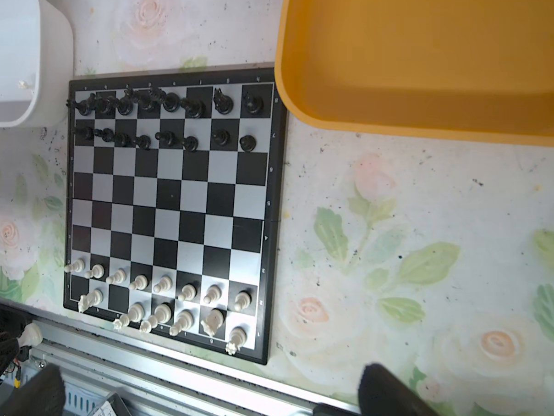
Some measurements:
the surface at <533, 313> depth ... 30 centimetres
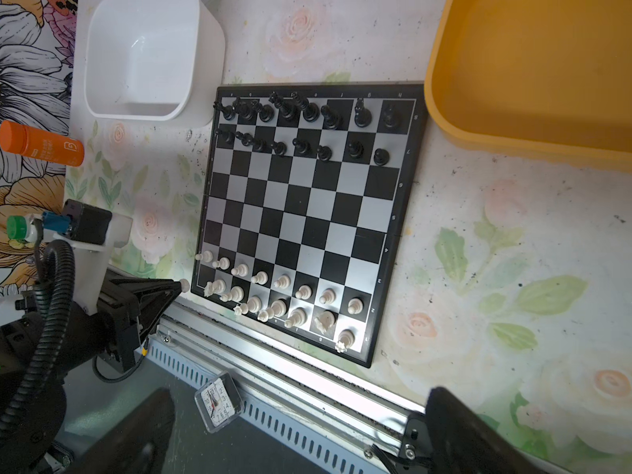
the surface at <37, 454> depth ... 14 centimetres
